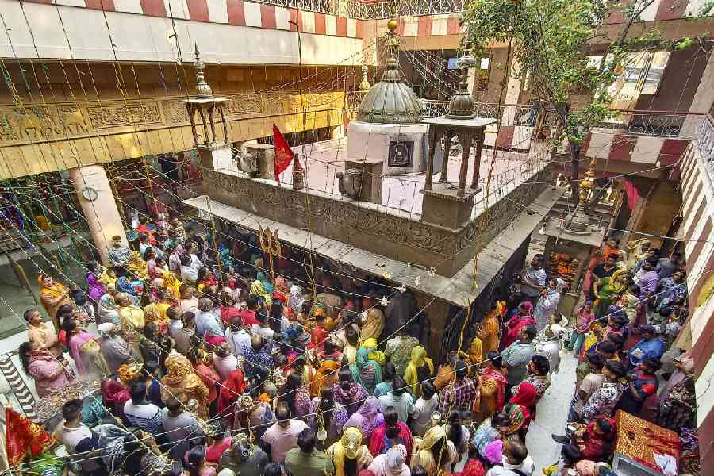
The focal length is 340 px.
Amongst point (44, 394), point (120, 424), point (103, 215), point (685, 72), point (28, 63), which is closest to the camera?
point (120, 424)

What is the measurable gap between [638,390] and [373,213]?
5.11m

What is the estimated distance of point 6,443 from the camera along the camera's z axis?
3383 millimetres

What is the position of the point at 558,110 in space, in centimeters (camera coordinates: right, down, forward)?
(588, -372, 1002)

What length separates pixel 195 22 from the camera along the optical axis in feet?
33.8

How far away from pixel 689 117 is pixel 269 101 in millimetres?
14891

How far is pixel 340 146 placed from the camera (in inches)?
556

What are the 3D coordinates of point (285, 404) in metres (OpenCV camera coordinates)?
(-0.88, 2.07, 4.25)

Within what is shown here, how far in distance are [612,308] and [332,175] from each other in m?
7.50

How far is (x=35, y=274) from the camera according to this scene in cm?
1090

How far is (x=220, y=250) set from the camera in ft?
34.7

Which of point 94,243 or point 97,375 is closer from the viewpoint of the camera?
point 97,375

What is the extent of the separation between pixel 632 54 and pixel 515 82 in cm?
423

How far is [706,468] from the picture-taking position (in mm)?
3191

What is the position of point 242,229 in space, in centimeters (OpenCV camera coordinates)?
(-340, -25, 1016)

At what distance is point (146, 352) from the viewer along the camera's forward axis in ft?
19.2

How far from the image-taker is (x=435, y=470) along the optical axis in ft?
13.5

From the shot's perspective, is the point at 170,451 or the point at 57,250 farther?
the point at 57,250

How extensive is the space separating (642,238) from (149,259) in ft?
52.2

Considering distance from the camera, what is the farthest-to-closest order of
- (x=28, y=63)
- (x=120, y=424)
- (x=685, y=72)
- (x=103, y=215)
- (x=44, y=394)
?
(x=685, y=72) > (x=103, y=215) > (x=28, y=63) > (x=44, y=394) > (x=120, y=424)

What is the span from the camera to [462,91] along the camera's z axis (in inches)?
231

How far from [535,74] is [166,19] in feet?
35.3

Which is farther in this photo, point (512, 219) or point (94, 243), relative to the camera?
point (94, 243)
